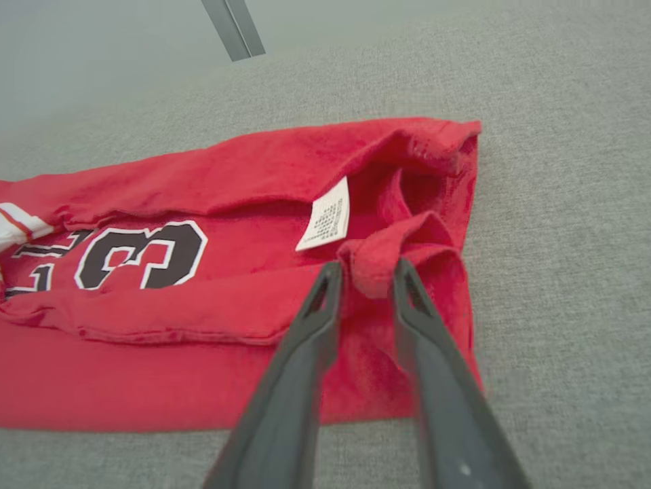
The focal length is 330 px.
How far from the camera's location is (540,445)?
103mm

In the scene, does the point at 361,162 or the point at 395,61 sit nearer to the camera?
the point at 361,162

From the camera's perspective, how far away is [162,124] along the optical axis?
0.993 ft

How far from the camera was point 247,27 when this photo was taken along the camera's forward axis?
649mm

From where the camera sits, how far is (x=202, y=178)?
199 millimetres

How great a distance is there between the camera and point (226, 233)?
18.7 centimetres

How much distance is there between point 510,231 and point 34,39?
94.7cm

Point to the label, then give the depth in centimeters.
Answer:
(325, 215), 14.6 centimeters

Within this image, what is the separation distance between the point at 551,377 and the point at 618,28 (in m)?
0.273

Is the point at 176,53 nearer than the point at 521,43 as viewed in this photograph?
No

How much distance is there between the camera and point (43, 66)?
2.389 ft

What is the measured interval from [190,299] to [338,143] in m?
0.100

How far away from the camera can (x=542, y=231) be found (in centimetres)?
14.1

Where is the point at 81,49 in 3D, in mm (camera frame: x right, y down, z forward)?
(-491, -394, 696)

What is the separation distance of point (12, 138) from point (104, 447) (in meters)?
0.439

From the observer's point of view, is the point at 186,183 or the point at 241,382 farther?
the point at 186,183

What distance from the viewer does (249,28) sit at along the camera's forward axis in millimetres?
651

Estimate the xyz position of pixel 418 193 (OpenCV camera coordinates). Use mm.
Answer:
(43, -23, 151)
